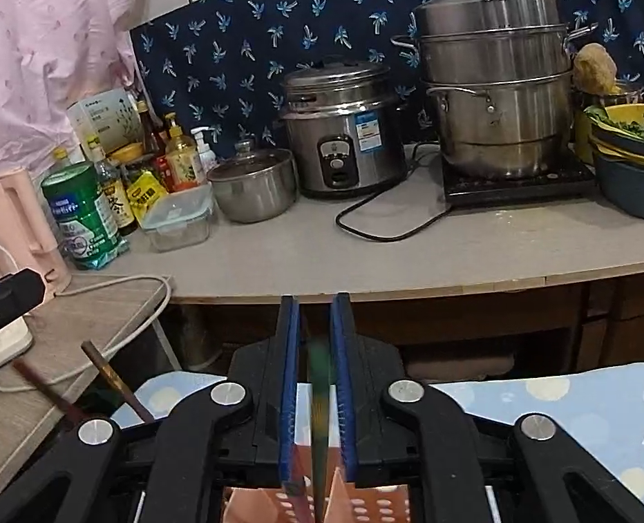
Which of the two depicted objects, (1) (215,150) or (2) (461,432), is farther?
(1) (215,150)

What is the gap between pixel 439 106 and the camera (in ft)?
2.32

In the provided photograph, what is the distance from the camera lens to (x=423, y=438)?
0.222 feet

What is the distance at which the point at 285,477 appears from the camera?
7.0 centimetres

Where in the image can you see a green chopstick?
(320,421)

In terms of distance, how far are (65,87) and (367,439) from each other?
3.814 feet

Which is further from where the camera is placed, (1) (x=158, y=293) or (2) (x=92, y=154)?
(2) (x=92, y=154)

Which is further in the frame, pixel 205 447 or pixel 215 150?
pixel 215 150

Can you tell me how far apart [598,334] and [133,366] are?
85.6cm

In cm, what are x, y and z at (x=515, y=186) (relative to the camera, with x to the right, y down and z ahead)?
(33.5, -12.1, 68.0)

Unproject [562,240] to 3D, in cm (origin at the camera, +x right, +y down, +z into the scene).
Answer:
(36.4, -2.2, 57.5)

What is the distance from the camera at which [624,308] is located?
25.13 inches

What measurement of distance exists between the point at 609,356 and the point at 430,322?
40.5 cm

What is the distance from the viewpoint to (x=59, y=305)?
25.70 inches

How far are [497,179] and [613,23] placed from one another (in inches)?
21.13

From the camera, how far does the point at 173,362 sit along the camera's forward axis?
2.441ft

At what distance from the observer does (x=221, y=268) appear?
2.402 ft

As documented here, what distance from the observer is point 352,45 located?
955mm
